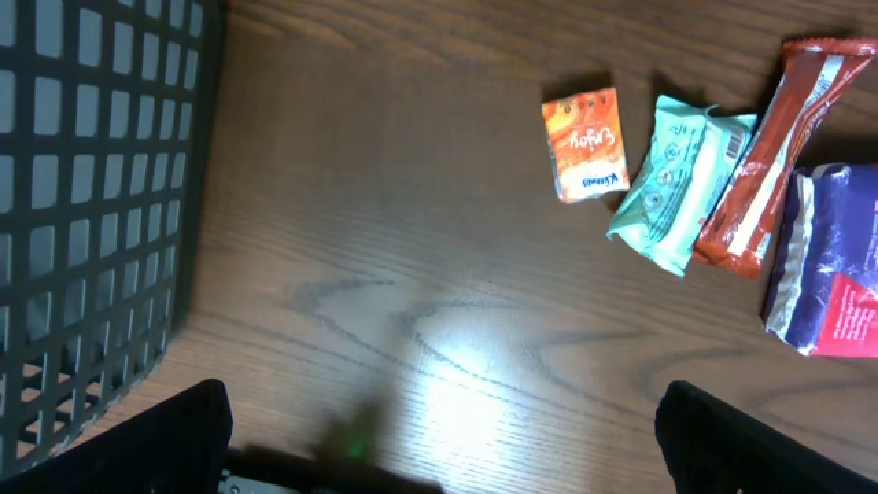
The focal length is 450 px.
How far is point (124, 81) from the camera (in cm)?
24.7
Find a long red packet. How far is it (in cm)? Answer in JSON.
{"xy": [825, 63], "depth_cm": 29.8}
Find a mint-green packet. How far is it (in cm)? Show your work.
Location: (700, 142)
Edge pixels: (651, 258), (708, 109)
Size in pixels = √((708 − 651)² + (258 − 109)²) = 160 px
Actual size ≈ 11.1 cm
Distance from the camera = focal length × actual size / size in pixels = 450 × 11.1 / 160 = 31.2 cm
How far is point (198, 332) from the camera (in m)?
0.413
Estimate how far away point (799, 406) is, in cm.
37.3
